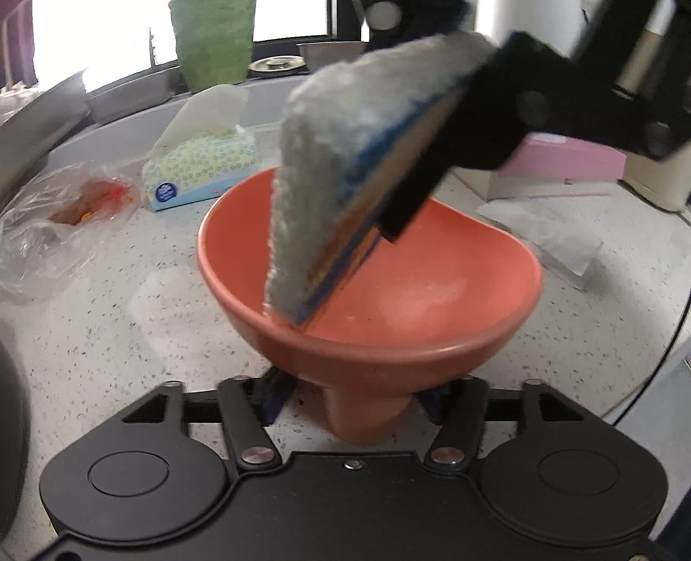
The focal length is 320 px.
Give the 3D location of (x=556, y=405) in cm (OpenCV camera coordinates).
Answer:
(5.8, 3.4, 7.4)

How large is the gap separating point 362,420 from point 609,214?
0.411m

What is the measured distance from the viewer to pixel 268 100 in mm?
375

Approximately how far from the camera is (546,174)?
303 millimetres

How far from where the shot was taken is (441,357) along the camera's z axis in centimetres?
7.6

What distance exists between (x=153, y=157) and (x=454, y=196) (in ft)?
1.136

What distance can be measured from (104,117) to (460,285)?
49.7 cm

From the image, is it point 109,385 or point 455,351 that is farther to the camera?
point 109,385

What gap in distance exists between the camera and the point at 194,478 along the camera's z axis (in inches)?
1.99

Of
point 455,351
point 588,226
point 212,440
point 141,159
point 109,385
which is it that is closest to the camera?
point 455,351

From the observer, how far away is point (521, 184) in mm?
305

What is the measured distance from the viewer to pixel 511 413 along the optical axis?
8.5 centimetres

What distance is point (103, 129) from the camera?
0.306 meters

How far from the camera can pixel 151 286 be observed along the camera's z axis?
0.222m

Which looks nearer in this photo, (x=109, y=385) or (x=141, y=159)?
(x=109, y=385)

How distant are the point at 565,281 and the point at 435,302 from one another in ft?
0.463

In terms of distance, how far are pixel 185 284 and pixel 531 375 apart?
0.248 metres

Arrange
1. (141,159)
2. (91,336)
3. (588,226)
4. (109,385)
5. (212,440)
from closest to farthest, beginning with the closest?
(212,440), (109,385), (91,336), (588,226), (141,159)

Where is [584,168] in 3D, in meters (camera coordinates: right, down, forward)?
(0.290, -0.148, 0.308)

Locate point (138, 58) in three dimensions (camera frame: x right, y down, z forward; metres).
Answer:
(-0.388, -0.410, 0.365)

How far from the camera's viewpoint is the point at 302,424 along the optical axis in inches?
5.75

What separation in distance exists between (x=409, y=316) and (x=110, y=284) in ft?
0.826

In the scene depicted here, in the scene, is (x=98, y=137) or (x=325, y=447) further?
(x=98, y=137)
